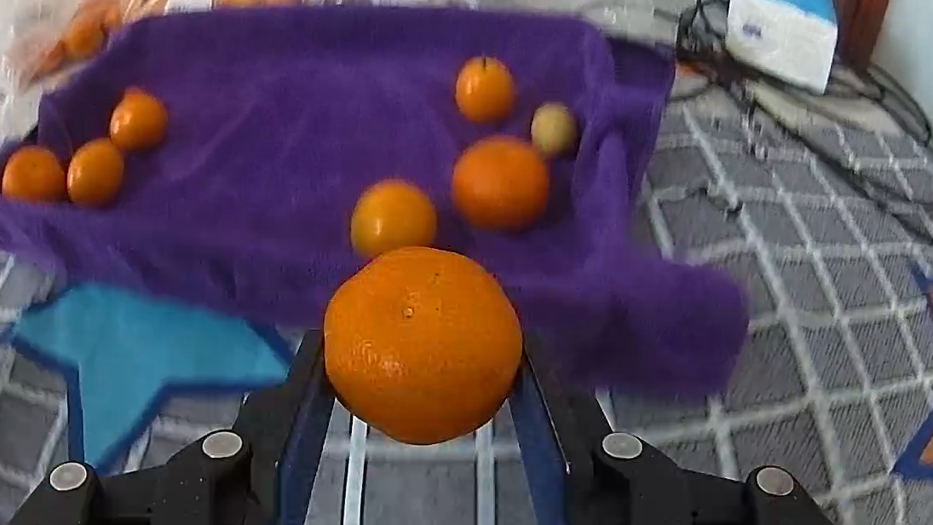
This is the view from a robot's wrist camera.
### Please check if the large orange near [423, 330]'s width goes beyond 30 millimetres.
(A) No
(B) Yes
(B)

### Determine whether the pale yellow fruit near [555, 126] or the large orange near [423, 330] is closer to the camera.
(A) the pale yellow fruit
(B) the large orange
(B)

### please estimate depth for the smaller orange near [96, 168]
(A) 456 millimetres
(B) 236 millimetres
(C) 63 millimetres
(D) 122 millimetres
(B)

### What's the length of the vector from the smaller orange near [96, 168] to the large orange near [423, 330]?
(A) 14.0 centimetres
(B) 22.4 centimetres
(B)

